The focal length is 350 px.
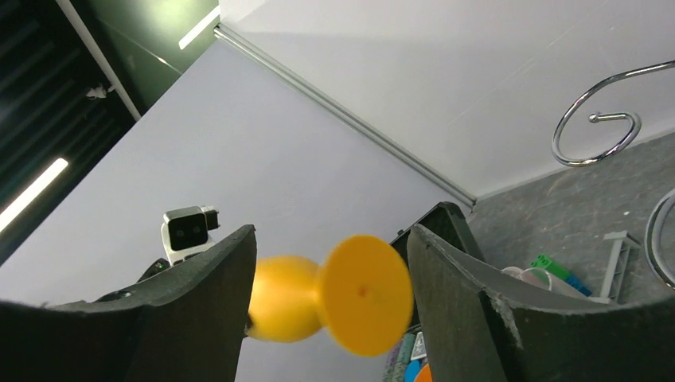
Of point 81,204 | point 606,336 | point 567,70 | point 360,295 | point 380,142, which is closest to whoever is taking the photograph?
point 606,336

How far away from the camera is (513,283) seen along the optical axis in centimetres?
8.5

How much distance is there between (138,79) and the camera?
2.30 meters

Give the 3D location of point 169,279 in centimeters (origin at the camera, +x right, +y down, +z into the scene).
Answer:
(-4.2, 2.2, 8.7)

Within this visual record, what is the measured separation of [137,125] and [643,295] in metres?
1.08

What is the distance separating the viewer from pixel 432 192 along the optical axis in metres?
1.07

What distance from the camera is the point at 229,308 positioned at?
10.8 centimetres

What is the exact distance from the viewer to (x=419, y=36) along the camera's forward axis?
69.7 cm

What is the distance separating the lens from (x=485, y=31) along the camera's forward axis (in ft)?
2.02

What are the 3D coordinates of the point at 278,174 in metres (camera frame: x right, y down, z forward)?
(-0.162, -0.049, 0.969)

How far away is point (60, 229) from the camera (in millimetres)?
809

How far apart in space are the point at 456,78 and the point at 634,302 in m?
0.50

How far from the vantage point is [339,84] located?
0.97m

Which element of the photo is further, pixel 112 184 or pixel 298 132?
pixel 298 132

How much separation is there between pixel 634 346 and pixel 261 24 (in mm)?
1043

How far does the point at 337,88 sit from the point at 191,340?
3.188ft

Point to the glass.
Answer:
(367, 290)

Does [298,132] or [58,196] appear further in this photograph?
[58,196]
